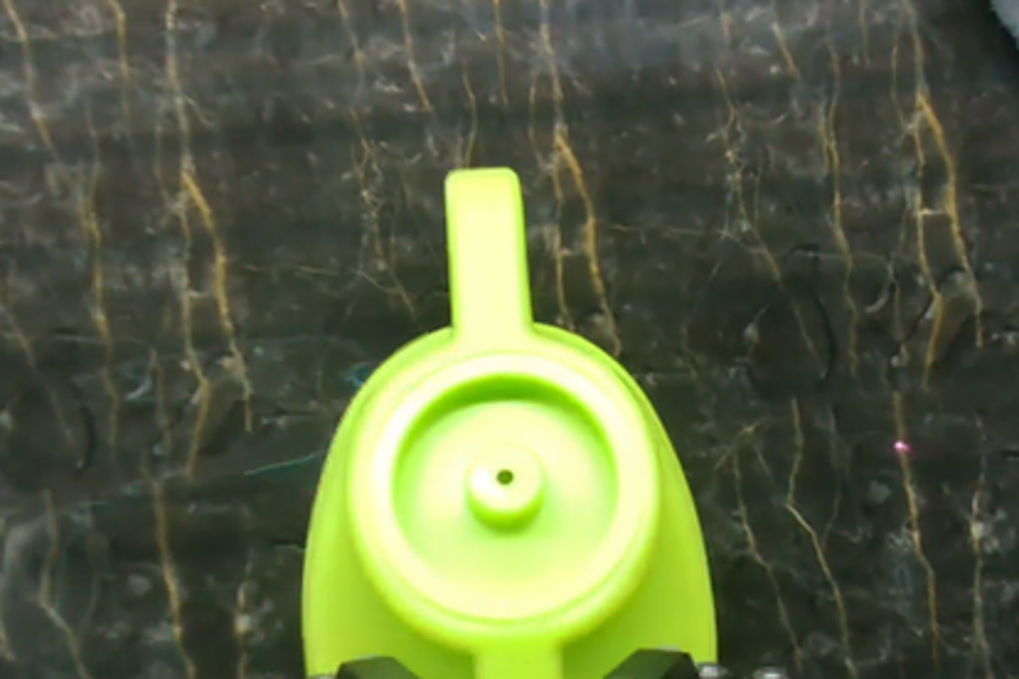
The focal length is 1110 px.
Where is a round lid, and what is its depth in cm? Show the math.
Position in the image: (503, 483)
Endpoints: (355, 518), (655, 479)
Size in the image = √((655 − 355)² + (518 − 479)²) = 303 px
Real size ≈ 7.6 cm
Depth = focal length × real size ÷ size in the image = 1110 × 7.6 ÷ 303 = 27.8 cm
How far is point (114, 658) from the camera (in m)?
0.435
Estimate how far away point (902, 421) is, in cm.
45.3
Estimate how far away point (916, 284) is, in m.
0.454
